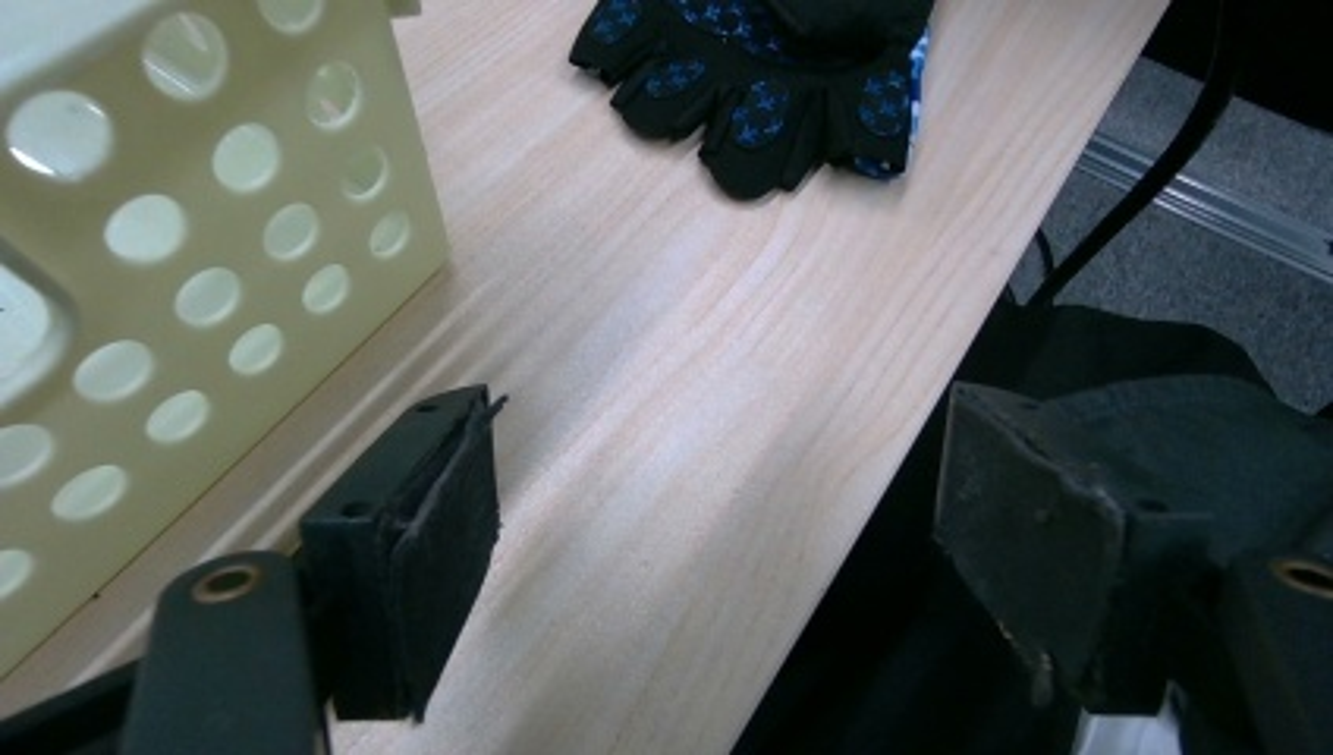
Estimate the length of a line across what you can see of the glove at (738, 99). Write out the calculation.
Physical span ≈ 7.3 cm
Edges: (614, 99), (916, 99)
Apparent span = 916 − 614 = 302 px
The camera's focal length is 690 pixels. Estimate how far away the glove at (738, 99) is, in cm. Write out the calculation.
Distance from the camera = focal length × physical span / apparent span = 690 × 7.3 / 302 = 16.7 cm
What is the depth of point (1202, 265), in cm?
116.6
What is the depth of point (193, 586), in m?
0.061
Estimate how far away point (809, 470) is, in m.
0.131
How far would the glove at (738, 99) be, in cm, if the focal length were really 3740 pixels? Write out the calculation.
Distance from the camera = focal length × physical span / apparent span = 3740 × 7.3 / 302 = 90.4 cm
